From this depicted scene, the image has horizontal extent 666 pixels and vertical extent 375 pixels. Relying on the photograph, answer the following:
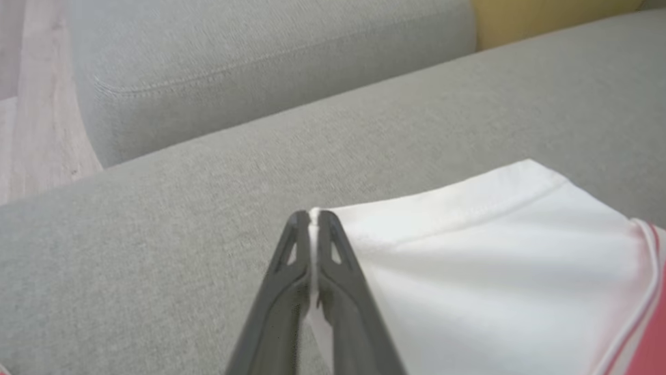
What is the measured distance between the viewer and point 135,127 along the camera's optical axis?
34.8cm

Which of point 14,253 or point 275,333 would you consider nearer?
point 275,333

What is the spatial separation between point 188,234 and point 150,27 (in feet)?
0.98

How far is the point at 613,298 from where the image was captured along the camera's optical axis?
172 millimetres

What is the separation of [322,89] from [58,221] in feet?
1.02

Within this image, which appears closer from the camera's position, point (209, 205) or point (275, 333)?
point (275, 333)

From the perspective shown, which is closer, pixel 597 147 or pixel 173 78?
pixel 597 147

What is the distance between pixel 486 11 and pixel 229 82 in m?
0.44

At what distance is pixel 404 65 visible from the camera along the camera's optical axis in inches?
18.42

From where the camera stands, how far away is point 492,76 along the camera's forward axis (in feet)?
1.04

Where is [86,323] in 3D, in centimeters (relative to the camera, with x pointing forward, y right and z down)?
(16.1, -12.8, 7.1)

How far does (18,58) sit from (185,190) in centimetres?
113.9

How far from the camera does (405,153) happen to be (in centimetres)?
24.2

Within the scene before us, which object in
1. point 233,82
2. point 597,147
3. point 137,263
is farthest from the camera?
point 233,82

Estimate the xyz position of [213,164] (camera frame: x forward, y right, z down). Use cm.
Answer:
(24.0, -8.8, -1.7)

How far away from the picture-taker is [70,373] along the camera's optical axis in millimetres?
146

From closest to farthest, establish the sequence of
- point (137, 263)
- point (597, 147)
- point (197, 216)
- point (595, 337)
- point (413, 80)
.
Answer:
1. point (595, 337)
2. point (137, 263)
3. point (197, 216)
4. point (597, 147)
5. point (413, 80)

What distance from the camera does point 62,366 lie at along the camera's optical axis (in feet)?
0.49

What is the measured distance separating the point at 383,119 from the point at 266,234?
13.8 centimetres

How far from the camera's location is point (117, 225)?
0.662ft

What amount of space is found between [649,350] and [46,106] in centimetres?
111.9

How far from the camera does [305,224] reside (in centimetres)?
9.6

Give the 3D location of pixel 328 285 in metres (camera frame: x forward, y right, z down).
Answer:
(0.079, -0.001, 0.023)
